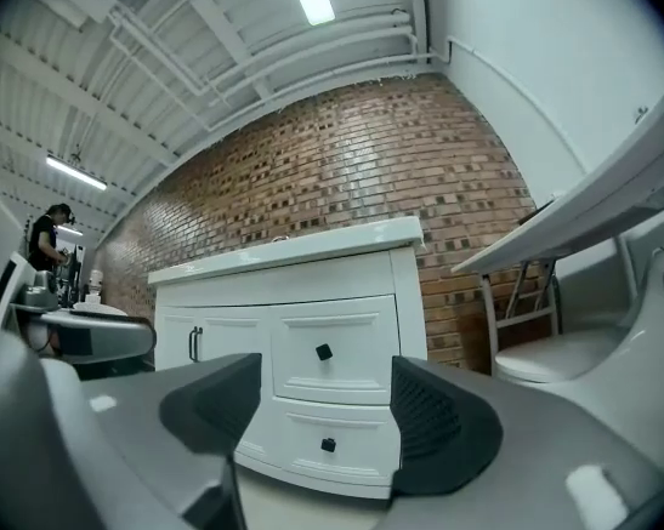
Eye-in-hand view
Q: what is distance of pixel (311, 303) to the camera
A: 39 centimetres.
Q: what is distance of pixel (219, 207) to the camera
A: 129 centimetres.
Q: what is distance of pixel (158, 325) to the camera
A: 56 centimetres.
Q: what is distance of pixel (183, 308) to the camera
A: 52 centimetres.
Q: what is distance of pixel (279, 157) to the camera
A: 120 centimetres.
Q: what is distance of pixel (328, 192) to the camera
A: 100 centimetres.
